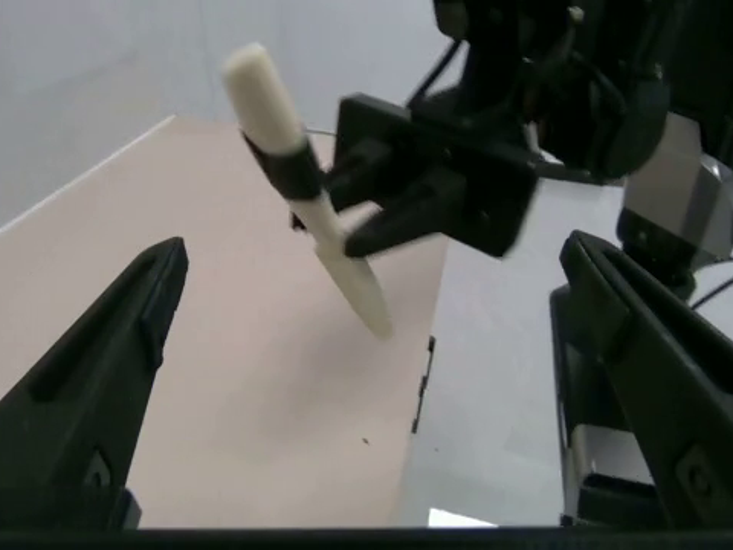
I want to know how far the surface at column 377, row 165 is from the camera. (Unit: cm)
Answer: approx. 27.9 cm
I want to know how far the surface at column 516, row 107 is from the camera. (Unit: cm)
Answer: approx. 26.8 cm
I want to know how far the surface at column 726, row 67 is from the camera. (Unit: cm)
Answer: approx. 36.3 cm
I want to know how far the surface at column 402, row 385 is from the camera. (Unit: cm)
Answer: approx. 47.6 cm
I want to know how far the surface at column 254, row 492 is from the camera. (Unit: cm)
Answer: approx. 38.0 cm
I want to know how far the surface at column 277, row 393 is from the camera. (Unit: cm)
Answer: approx. 45.8 cm
